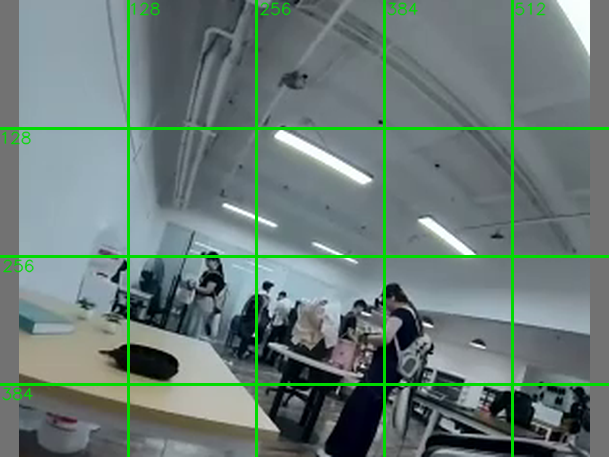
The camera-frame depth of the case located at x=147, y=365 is 57 cm.
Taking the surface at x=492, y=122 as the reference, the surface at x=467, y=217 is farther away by 209 cm.
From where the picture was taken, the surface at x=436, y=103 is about 296 cm away.
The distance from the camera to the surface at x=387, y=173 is 483 cm.
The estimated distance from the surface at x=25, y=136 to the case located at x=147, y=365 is 113 cm.
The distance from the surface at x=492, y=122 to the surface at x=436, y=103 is 62 cm.
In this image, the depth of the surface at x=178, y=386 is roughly 59 cm.
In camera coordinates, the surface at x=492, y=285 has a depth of 517 cm.
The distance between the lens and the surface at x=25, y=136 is 93 cm.
